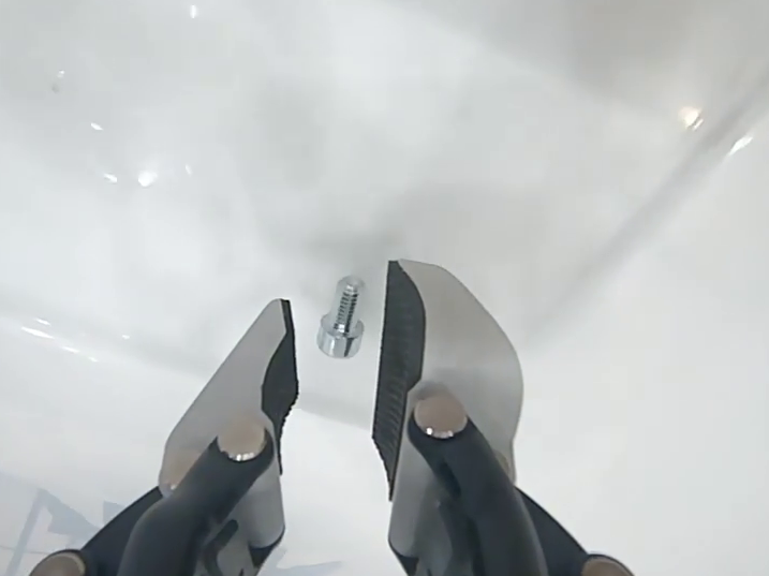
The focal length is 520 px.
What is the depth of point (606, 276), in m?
0.14
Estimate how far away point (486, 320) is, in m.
0.10
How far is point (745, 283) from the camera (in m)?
0.14
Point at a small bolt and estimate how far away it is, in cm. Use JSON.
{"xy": [341, 320], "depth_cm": 15.1}
